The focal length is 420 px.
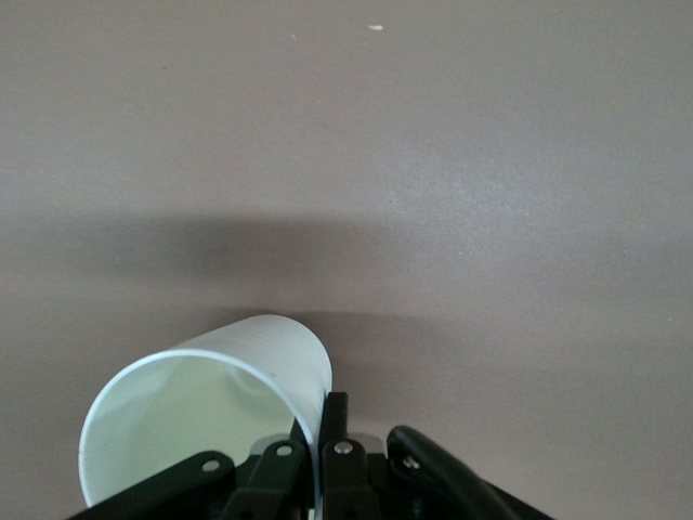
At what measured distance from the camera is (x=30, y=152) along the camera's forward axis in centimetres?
20.5

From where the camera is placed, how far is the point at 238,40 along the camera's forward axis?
0.652ft

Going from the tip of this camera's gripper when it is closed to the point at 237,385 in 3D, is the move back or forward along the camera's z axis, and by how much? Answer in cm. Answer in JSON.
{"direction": "forward", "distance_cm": 4.0}

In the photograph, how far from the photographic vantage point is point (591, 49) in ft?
0.642

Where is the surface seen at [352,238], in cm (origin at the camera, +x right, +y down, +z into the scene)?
(0.2, -1.1, 20.5)

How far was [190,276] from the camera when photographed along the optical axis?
0.684ft

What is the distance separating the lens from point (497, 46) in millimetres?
196

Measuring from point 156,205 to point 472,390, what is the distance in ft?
0.599

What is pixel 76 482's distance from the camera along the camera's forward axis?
0.219 meters

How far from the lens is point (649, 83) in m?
0.196

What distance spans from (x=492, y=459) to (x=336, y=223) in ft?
0.473

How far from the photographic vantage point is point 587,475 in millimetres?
212

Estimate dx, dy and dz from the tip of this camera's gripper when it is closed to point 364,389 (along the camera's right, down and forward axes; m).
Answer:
(0.018, 0.005, 0.048)

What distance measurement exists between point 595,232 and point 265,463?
182 mm

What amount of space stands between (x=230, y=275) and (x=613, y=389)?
20.0 cm

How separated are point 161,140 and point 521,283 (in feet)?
0.621

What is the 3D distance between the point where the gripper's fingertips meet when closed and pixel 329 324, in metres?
0.054

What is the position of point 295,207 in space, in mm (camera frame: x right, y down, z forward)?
(-26, -26, 205)

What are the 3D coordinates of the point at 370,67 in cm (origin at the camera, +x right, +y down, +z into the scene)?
(1.0, -9.2, 19.8)

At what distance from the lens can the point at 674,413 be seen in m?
0.209

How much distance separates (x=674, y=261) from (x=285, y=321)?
19.1 cm

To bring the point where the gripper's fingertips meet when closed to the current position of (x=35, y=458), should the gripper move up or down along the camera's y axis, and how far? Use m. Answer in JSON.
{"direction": "down", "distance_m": 0.044}

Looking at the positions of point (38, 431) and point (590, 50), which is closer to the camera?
point (590, 50)
